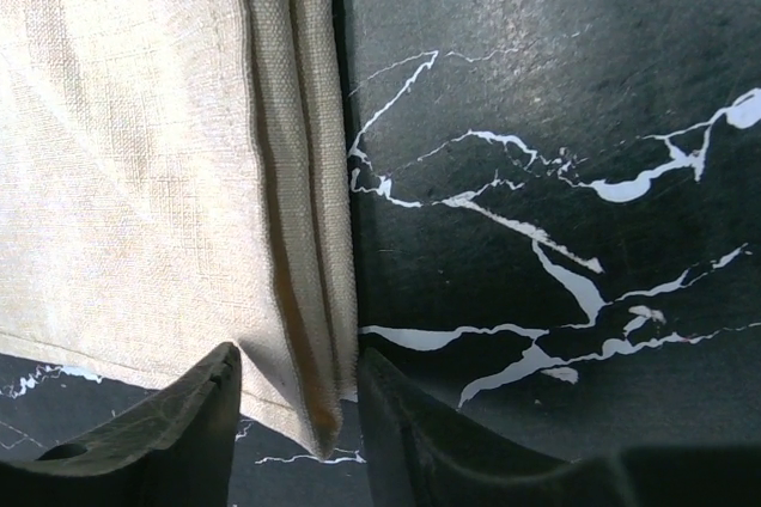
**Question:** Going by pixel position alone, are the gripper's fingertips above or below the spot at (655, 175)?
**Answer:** Below

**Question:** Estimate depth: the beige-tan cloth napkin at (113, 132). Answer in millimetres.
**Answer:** 159 millimeters

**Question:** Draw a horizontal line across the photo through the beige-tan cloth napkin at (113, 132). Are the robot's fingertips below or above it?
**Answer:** Below

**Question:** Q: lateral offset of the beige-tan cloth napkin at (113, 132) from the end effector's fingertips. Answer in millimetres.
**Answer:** Left 57 millimeters

